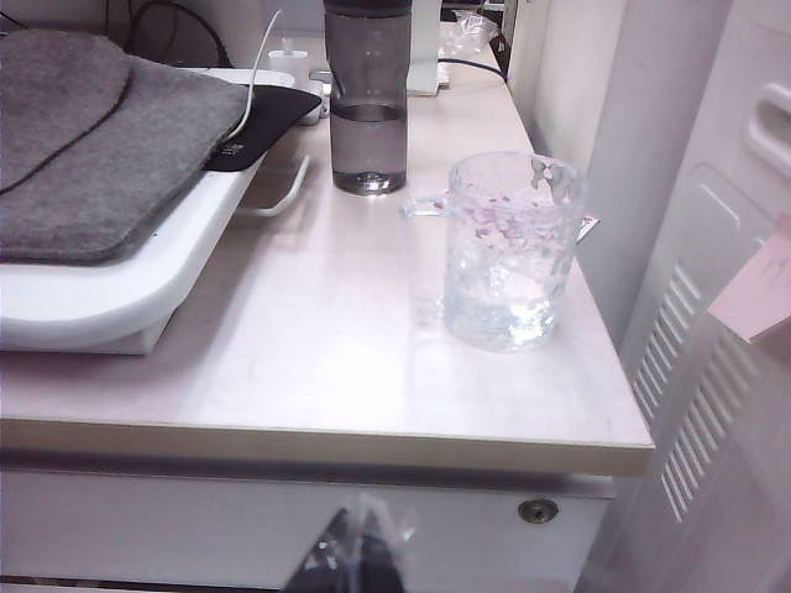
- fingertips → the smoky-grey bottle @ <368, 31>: 42.3 cm
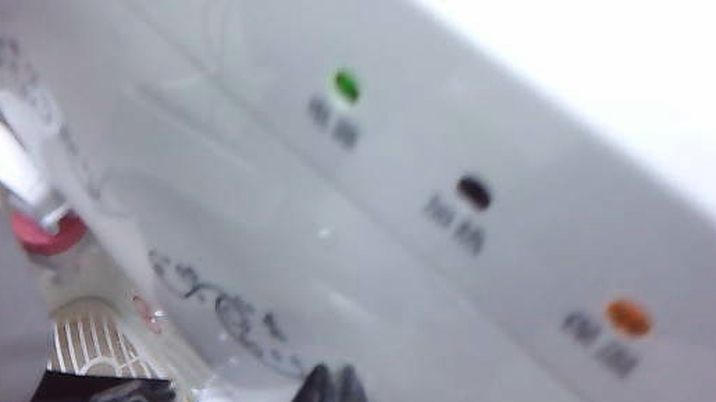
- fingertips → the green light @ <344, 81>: 4.3 cm
